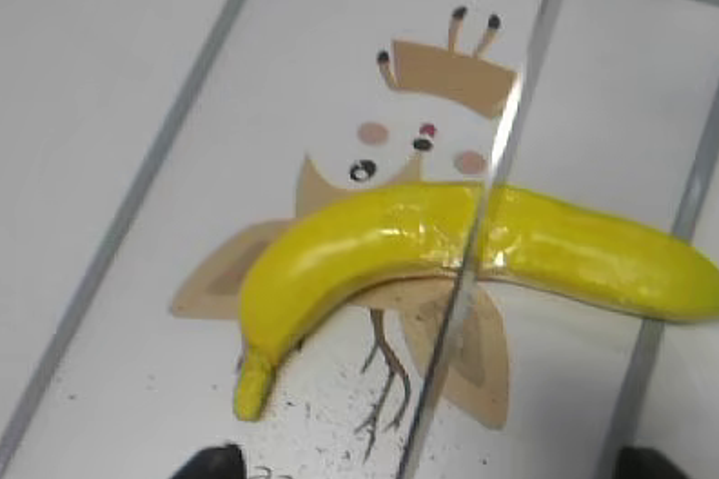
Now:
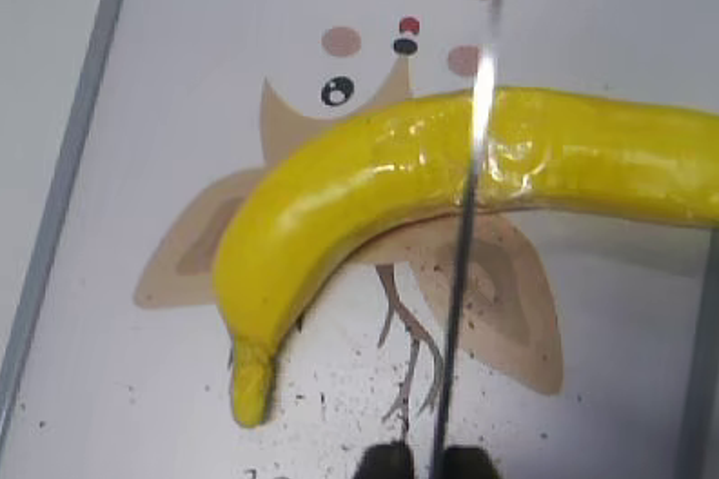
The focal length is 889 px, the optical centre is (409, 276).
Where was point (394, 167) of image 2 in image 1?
[399, 232]
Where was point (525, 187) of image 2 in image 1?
[498, 261]
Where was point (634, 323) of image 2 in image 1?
[570, 386]
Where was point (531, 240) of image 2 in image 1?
[497, 305]
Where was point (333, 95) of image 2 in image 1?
[358, 172]
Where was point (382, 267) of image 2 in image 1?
[374, 311]
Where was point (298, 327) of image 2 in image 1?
[298, 348]
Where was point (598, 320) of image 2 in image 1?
[542, 378]
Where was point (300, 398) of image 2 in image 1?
[289, 404]
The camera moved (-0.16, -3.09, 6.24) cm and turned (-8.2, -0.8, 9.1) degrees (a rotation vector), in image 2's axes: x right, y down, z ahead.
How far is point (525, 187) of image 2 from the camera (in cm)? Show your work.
In image 1: (498, 261)
Lens distortion: small
With the camera's turn undone = (498, 261) rotated by (8.2, 0.8, -9.1) degrees = (498, 118)
Disparity in y = 118 - 187 = -69 px
Pixels from centre = 118 - 276 = -158 px
Depth = (focal length * move down - pixels from centre * move ahead) / disparity = (889 * (-3.09) - (-158) * 6.24) / (-69) = (-2747.01 - (-985.92)) / (-69) = -1761.09 / (-69) = 25.5 cm
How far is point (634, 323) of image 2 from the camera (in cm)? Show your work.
In image 1: (570, 386)
Lens distortion: small
With the camera's turn undone = (570, 386) rotated by (8.2, 0.8, -9.1) degrees = (587, 231)
Disparity in y = 231 - 323 = -92 px
Pixels from centre = 231 - 276 = -45 px
Depth = (focal length * move down - pixels from centre * move ahead) / disparity = (889 * (-3.09) - (-45) * 6.24) / (-92) = (-2747.01 - (-280.8)) / (-92) = -2466.21 / (-92) = 26.8 cm
